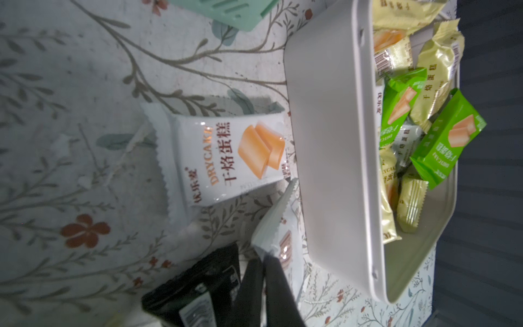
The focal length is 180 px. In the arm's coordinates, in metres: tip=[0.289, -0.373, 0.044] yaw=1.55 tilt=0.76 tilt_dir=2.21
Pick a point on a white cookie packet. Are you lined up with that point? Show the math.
White cookie packet: pixel (222, 156)
Going straight down, the gripper lands at: (237, 248)
Offset right in the image ≈ -0.016 m
Offset up in the image ≈ 0.055 m
Image right, in the arm's axes = (cos(yaw), sin(yaw)) = (cos(1.55), sin(1.55)) = (0.021, 1.000)
Image up, in the arm's axes = (-sin(yaw), cos(yaw)) = (-1.000, 0.021)
Move = offset right × image right + offset up × image up = -0.016 × (0.021, 1.000) + 0.055 × (-1.000, 0.021) = (-0.055, -0.015) m
Target = tip + move = (0.289, -0.373) + (-0.055, -0.015) = (0.234, -0.388) m
Length of the move = √((-0.055)² + (-0.015)²) = 0.057 m
Lined up (within 0.02 m)? 0.057 ≥ 0.02, so no
